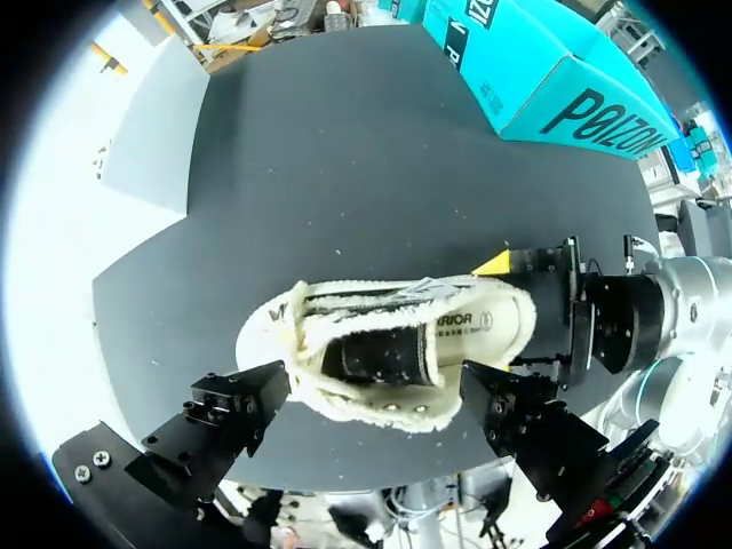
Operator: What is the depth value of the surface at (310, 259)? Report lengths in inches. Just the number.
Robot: 8.9
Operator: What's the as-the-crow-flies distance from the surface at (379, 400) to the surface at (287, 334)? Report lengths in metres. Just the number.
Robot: 0.075
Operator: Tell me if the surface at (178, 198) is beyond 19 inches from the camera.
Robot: no
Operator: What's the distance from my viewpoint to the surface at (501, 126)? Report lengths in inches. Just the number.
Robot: 8.0
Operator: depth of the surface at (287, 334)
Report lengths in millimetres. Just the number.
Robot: 150
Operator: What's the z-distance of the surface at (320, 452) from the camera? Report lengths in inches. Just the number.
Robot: 8.7
